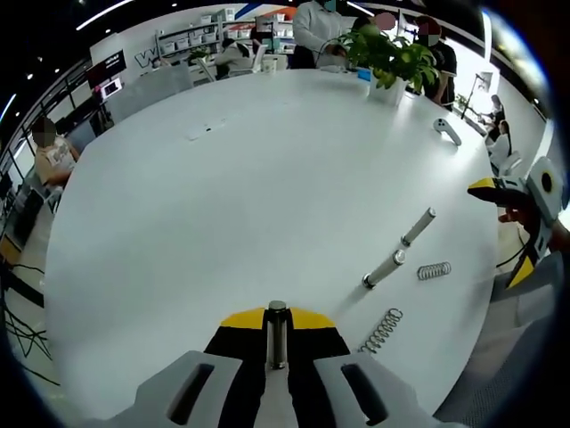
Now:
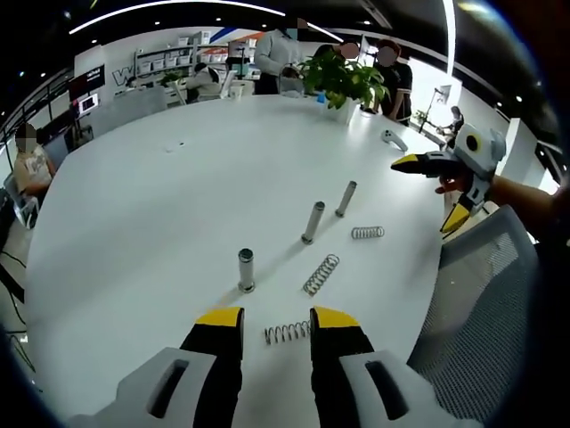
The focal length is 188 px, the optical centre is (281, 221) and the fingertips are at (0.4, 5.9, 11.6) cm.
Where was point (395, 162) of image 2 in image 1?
[471, 184]
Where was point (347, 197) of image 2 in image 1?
[421, 227]
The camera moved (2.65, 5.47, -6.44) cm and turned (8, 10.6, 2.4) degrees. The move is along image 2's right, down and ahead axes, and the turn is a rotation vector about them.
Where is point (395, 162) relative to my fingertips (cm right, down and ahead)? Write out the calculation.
In image 1: (471, 184)
Lens distortion: too large to triangulate
Depth by eye: about 24.3 cm
Right of the camera: about 17.7 cm
Down from the camera: about -9.1 cm
Offset = (right, down, depth) - fingertips = (17.7, -9.1, 24.3) - (0.4, 5.9, 11.6) = (17.3, -15.0, 12.7) cm
Would closing now pinch that exact spot? no
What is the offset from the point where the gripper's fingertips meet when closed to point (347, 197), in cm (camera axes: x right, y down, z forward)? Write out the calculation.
In image 1: (421, 227)
Lens distortion: significant, but it mostly cancels in the depth
With the camera's turn undone = (421, 227) rotated by (-8, -10.6, -2.4) degrees = (375, 247)
Disparity in y = 247 - 197 = 50 px
Pixels from centre = 247 - 221 = 26 px
Depth = (focal length * move down - pixels from centre * move ahead) / disparity = (188 * 5.47 - 26 * (-6.44)) / 50 = (1028.36 - (-167.44)) / 50 = 1195.8 / 50 = 23.9 cm
Right of the camera: about 8.8 cm
Down from the camera: about -3.2 cm
Offset = (right, down, depth) - fingertips = (8.8, -3.2, 23.9) - (0.4, 5.9, 11.6) = (8.4, -9.1, 12.3) cm
Would closing now pinch that exact spot? no
